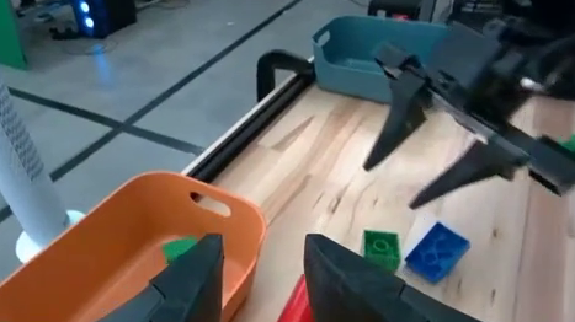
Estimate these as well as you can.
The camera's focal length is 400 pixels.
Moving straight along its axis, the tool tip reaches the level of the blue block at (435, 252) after 223 mm.
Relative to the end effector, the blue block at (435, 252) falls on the right.
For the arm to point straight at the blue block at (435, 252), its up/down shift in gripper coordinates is 127 mm down.
